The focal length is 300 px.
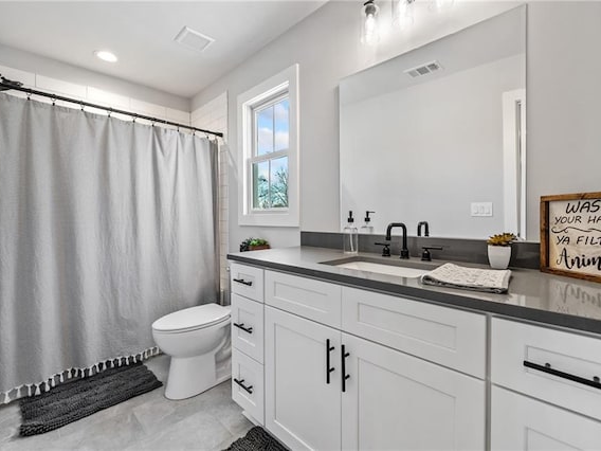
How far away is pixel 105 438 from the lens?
1579mm

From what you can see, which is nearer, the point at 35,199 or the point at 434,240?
the point at 434,240

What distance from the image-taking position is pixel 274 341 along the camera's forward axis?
138 cm

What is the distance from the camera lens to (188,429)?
5.30 feet

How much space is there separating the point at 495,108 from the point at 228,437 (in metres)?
1.99

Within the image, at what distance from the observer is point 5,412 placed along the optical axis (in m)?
1.82

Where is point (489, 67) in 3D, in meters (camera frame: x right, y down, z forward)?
(0.80, -0.67, 1.22)

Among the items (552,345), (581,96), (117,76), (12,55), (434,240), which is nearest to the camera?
(552,345)

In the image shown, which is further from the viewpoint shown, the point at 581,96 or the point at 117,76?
the point at 117,76

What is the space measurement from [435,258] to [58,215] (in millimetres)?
2392

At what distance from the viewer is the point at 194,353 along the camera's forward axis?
1.93m

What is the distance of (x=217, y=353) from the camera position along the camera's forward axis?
2.21 metres

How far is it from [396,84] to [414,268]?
0.96 m

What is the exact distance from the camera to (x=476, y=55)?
49.1 inches

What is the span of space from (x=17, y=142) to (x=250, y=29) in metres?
1.67

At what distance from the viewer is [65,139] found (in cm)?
214

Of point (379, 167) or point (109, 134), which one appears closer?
point (379, 167)

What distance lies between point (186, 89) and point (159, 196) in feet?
4.16

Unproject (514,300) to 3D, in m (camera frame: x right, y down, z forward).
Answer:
(0.53, 0.19, 0.71)

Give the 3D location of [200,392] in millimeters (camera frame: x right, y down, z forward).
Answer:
(-638, 1072, 1944)

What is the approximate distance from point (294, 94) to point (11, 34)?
2037 millimetres

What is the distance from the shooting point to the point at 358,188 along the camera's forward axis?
1.72 m

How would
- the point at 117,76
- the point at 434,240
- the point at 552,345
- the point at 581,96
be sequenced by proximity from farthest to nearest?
the point at 117,76 → the point at 434,240 → the point at 581,96 → the point at 552,345
